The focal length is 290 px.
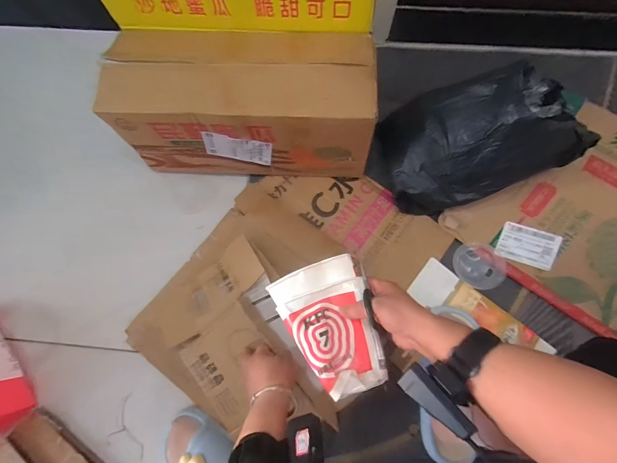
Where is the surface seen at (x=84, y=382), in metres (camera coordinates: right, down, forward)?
(-0.417, 0.281, 0.545)

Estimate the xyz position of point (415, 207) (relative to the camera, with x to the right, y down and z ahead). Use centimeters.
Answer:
(22.0, -5.0, 60.0)

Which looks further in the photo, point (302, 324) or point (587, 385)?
point (302, 324)

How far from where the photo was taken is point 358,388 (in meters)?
0.334

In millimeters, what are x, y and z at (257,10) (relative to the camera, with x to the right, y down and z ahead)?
(-88, -379, 504)

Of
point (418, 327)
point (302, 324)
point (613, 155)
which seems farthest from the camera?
point (613, 155)

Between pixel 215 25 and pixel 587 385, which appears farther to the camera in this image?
pixel 215 25

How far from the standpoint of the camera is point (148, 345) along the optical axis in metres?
0.519

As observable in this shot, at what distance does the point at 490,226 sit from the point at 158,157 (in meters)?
0.703

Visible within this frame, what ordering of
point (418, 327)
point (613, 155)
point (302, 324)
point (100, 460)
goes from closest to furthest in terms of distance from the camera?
point (418, 327) < point (302, 324) < point (100, 460) < point (613, 155)

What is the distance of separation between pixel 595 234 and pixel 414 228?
0.319 meters

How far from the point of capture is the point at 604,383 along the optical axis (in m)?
0.216

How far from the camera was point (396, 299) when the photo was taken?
0.349m

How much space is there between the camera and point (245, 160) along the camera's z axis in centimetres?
61.3

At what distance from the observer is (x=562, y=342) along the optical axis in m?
0.556

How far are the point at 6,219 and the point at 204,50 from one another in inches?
31.60

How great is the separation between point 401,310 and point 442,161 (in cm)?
33.4

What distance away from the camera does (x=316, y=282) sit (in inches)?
15.67

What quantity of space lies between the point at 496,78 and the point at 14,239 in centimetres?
126.6

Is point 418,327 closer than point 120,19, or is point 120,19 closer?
point 418,327

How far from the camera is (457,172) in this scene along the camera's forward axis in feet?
1.770

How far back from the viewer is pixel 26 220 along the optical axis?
2.857 ft

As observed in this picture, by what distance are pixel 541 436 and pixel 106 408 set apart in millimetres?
646
